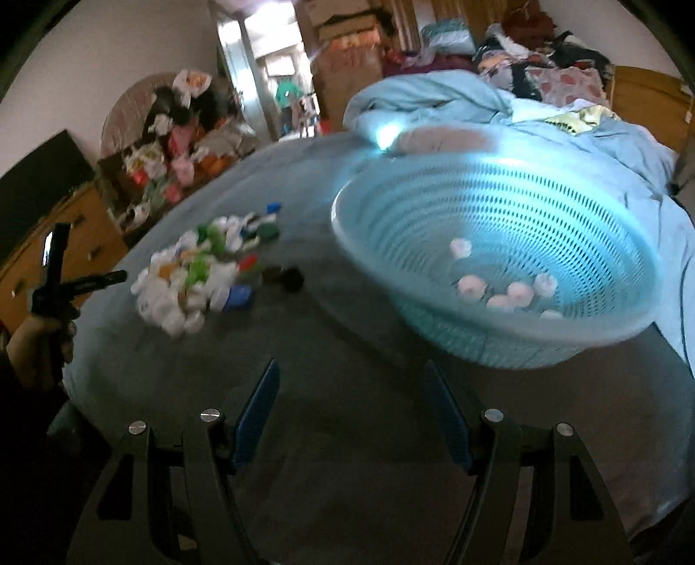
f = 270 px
Question: Depth of the spot at pixel 248,486 from the viewer, in cm? Answer in a sentence.
Answer: Along the camera's viewing axis, the spot at pixel 248,486 is 16.1 centimetres out.

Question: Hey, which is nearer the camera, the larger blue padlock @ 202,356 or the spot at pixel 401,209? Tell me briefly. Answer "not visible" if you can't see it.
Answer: not visible

